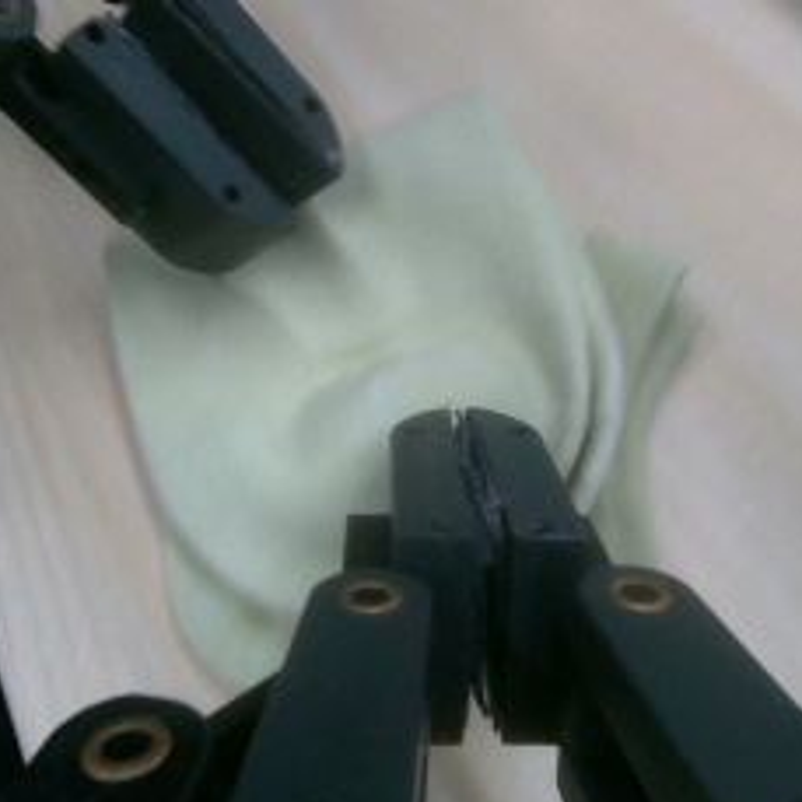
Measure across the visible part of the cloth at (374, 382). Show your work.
Real size ~ 10.7 cm
Edge pixels: (142, 462), (679, 279)
Apparent size = sqrt((679 - 142)**2 + (462 - 279)**2) = 567 px
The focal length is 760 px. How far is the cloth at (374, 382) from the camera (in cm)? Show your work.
Distance = focal length * real size / apparent size = 760 * 10.7 / 567 = 14.3 cm
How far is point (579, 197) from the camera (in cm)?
16.0
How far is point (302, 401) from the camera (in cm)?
13.3
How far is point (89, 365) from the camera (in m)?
0.147
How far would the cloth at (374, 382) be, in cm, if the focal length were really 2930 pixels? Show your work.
Distance = focal length * real size / apparent size = 2930 * 10.7 / 567 = 55.3 cm
